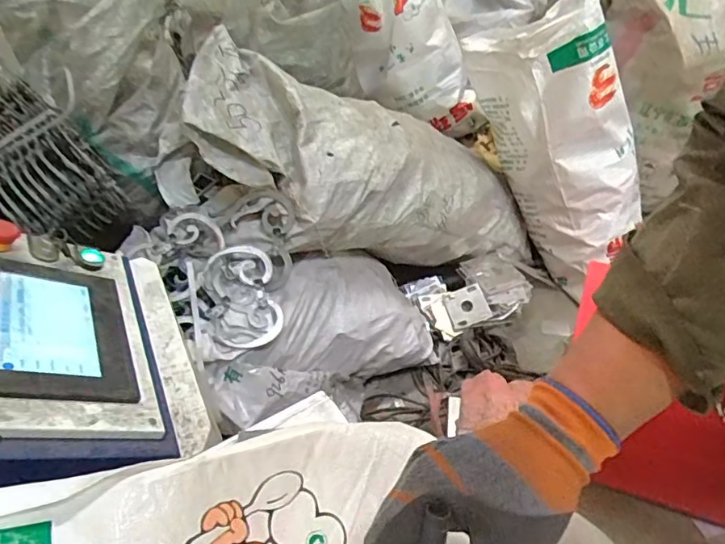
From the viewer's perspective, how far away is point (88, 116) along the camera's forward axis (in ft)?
3.767

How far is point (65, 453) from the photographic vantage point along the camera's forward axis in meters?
0.438

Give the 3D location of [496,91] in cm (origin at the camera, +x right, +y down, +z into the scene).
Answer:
(32.4, -43.5, 127.2)

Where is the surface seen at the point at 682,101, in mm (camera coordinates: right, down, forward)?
(836, -446, 1377)

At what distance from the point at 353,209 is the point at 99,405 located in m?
0.685

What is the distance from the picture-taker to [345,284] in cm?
114.2

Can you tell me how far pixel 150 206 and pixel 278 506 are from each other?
0.975 metres

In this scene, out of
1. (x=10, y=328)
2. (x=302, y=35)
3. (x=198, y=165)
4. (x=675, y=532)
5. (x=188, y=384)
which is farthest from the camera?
(x=302, y=35)

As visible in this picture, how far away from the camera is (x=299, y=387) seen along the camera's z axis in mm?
1042

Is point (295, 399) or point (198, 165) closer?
point (295, 399)

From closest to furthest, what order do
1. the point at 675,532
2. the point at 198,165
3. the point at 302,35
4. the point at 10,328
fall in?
the point at 10,328
the point at 675,532
the point at 198,165
the point at 302,35

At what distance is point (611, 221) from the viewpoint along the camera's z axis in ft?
4.345

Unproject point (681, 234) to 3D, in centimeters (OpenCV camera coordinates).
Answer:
(20.2, -2.4, 33.3)

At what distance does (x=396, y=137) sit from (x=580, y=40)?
0.438 meters

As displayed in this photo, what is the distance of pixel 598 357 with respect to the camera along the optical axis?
0.348m

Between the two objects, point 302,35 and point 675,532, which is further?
point 302,35

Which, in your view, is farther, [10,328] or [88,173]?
[88,173]

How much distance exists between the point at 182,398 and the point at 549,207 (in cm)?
106.5

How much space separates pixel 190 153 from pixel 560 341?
0.990m

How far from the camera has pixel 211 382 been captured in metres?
0.965

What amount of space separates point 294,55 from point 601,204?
0.842 meters

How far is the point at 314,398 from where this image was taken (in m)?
0.499

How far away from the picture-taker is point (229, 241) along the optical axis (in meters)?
1.089
